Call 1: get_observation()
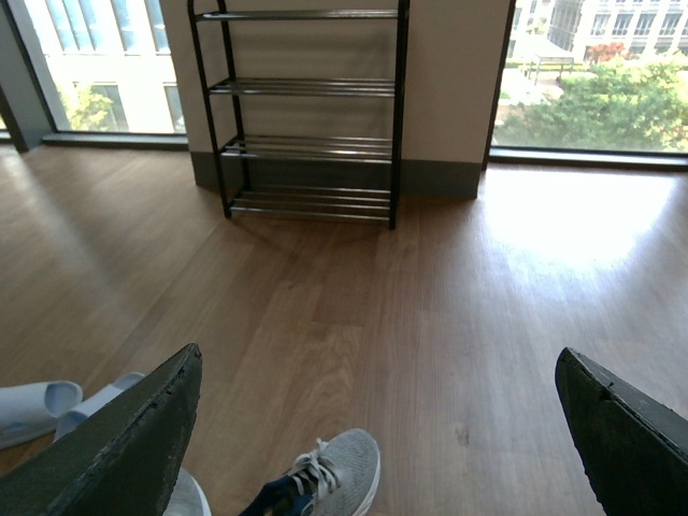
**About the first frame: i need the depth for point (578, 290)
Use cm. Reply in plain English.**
From the lens, point (578, 290) is about 93.2 cm away.

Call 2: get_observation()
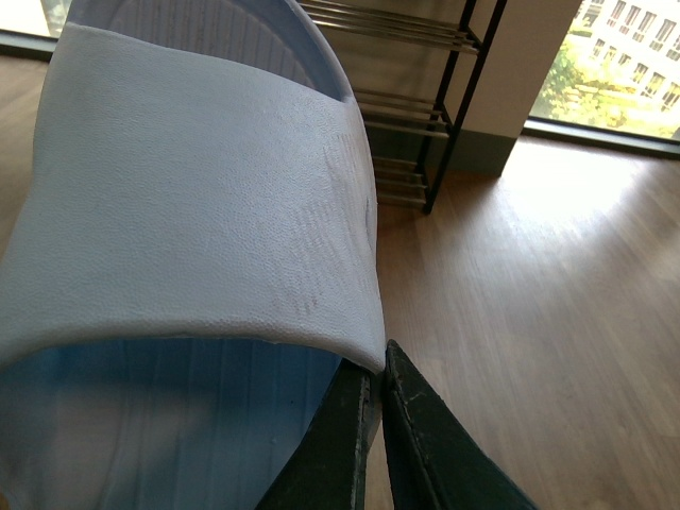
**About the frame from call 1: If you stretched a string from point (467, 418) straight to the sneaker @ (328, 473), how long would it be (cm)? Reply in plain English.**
Measured in 3D, the distance from point (467, 418) to the sneaker @ (328, 473) is 25.8 cm.

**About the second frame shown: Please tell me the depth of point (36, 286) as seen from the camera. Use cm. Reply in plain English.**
The estimated depth of point (36, 286) from the camera is 6.7 cm.

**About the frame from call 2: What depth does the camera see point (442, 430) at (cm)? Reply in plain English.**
Point (442, 430) has a depth from the camera of 6.9 cm.

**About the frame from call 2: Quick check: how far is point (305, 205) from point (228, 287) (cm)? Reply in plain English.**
A string stretched from point (305, 205) to point (228, 287) would measure 2.6 cm.

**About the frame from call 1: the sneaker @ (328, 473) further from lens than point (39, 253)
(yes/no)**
No.

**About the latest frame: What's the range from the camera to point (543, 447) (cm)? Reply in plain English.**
Point (543, 447) is at a depth of 58.1 cm.

